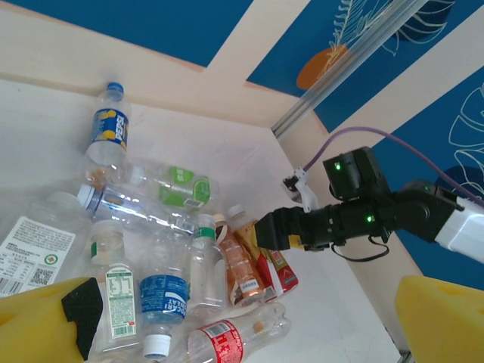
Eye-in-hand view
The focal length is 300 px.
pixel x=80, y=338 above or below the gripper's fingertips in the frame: below
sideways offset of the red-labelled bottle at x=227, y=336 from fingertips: 0.023 meters left
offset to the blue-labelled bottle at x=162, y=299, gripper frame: 0.100 meters left, 0.214 meters down, 0.193 meters forward
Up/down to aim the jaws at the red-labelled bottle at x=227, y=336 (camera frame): down
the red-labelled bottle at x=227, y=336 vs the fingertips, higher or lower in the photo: lower
